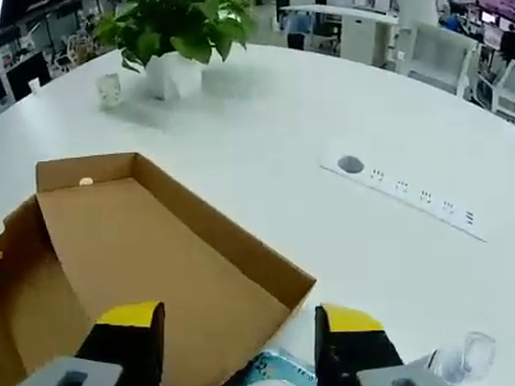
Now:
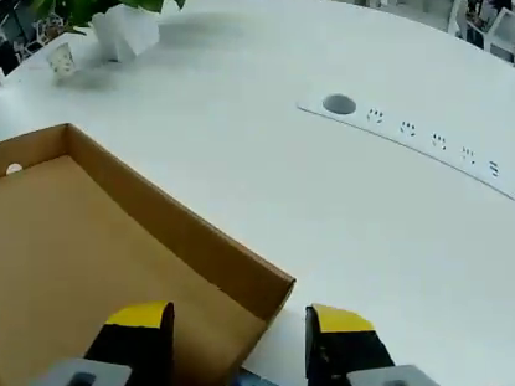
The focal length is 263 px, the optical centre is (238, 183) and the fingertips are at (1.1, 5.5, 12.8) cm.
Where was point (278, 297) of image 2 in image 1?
[302, 292]
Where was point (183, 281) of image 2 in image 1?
[232, 279]
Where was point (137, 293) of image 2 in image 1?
[190, 288]
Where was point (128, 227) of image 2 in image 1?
[190, 243]
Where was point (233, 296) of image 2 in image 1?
[269, 290]
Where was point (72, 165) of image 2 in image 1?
[137, 187]
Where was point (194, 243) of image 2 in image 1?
[243, 253]
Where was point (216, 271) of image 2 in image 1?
[258, 272]
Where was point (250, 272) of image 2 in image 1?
[283, 275]
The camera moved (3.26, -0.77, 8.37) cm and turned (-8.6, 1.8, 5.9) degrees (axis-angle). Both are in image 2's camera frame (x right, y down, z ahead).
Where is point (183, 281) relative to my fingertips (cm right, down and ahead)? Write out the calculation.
Match in image 1: (232, 279)
Lens distortion: too large to triangulate
Depth by eye ~ 16.4 cm
Right of the camera ~ -3.7 cm
Down from the camera ~ 6.5 cm
From the fingertips = (right, down, depth) - fingertips = (-3.7, 6.5, 16.4) - (1.1, 5.5, 12.8) = (-4.8, 1.0, 3.6) cm
Between the fingers? no
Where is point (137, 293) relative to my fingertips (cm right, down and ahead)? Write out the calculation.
Match in image 1: (190, 288)
Lens distortion: too large to triangulate
Depth by eye ~ 15.0 cm
Right of the camera ~ -6.6 cm
Down from the camera ~ 7.1 cm
From the fingertips = (right, down, depth) - fingertips = (-6.6, 7.1, 15.0) - (1.1, 5.5, 12.8) = (-7.7, 1.6, 2.2) cm
Between the fingers? no
